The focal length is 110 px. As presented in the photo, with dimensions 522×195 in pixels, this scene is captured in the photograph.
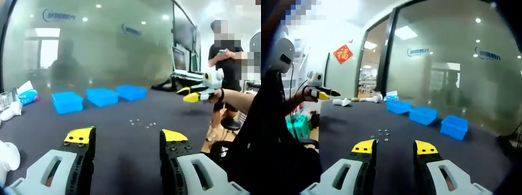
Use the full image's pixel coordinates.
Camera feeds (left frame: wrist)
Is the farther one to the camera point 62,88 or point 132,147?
point 62,88

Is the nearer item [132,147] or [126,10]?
[132,147]

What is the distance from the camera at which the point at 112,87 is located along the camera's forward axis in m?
0.840

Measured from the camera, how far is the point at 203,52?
2.094 metres

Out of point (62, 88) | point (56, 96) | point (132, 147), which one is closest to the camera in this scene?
point (132, 147)

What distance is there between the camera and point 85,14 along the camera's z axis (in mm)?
522

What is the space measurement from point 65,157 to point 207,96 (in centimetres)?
39.7

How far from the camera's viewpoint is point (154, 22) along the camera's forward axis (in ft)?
3.260

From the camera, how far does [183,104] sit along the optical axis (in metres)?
0.533

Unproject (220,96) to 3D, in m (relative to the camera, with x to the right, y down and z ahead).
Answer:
(0.350, 0.010, 0.308)

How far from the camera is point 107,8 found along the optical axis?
1.982ft

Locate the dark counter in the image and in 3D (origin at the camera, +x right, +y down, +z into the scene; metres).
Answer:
(126, 119), at (-0.015, 0.079, 0.371)

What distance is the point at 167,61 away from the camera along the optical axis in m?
1.317

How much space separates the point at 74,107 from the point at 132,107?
0.255 metres

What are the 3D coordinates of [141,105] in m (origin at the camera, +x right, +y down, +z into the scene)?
(0.053, 0.038, 0.524)

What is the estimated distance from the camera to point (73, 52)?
1.852ft

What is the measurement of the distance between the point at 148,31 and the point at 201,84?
2.904 feet

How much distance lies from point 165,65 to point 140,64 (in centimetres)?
48.8
